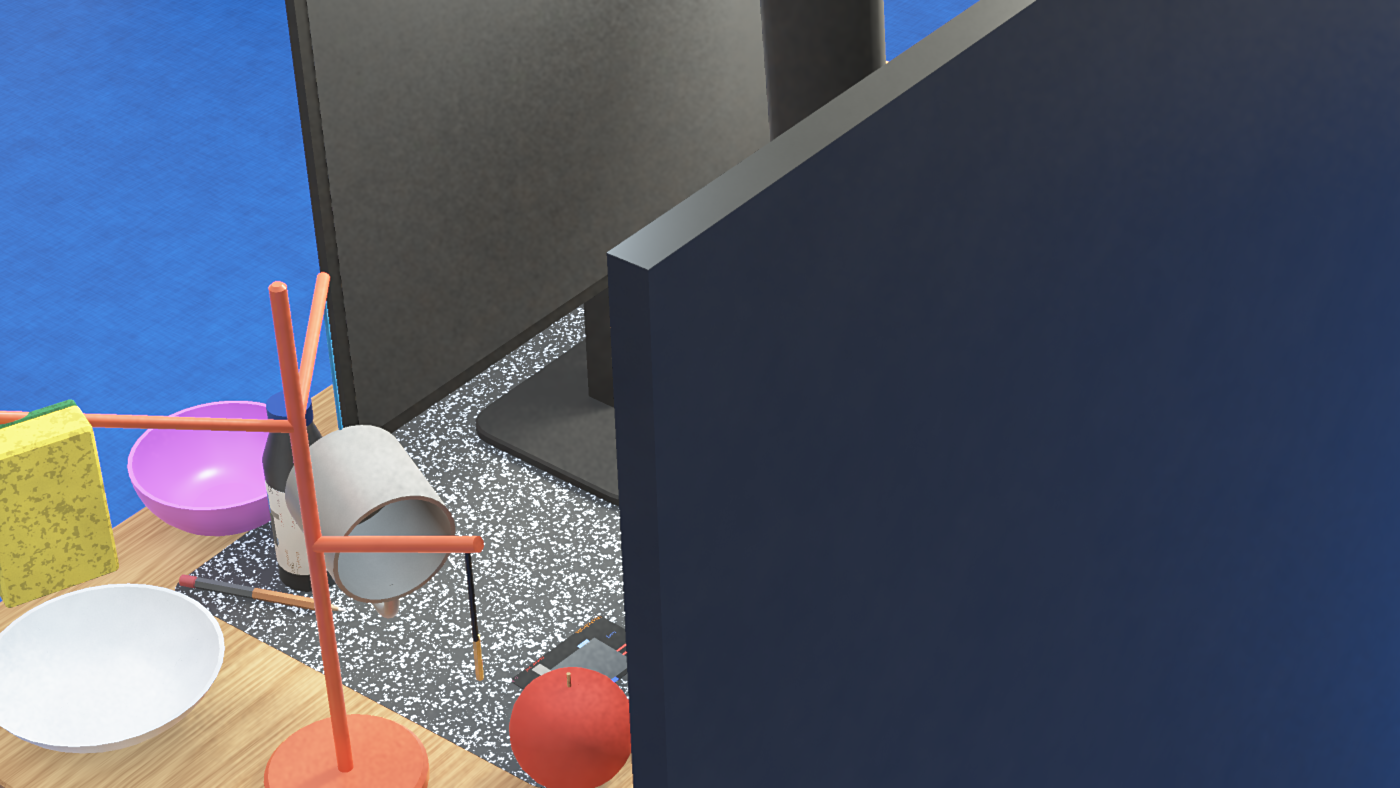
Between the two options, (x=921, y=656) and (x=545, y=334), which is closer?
(x=921, y=656)

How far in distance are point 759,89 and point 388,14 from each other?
0.420 metres

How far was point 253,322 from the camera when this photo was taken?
129.48 inches

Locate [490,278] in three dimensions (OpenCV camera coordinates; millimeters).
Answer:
(-140, -77, 1646)

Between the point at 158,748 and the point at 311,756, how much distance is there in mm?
106

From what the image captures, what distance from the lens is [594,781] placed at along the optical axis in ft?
4.919

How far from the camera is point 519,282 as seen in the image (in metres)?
1.673

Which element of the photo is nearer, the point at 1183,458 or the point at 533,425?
the point at 1183,458

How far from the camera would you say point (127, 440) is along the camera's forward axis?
10.098ft

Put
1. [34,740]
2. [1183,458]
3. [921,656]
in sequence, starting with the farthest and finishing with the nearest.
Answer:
[34,740] → [1183,458] → [921,656]

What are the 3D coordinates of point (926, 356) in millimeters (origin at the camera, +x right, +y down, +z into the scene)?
(103, -17, 1117)

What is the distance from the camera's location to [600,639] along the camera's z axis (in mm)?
1641

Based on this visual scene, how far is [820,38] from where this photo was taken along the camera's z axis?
1374mm

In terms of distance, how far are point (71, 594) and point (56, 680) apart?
0.059 m

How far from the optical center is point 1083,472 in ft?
4.313

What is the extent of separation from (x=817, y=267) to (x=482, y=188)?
2.070ft

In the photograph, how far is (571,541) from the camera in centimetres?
172.8
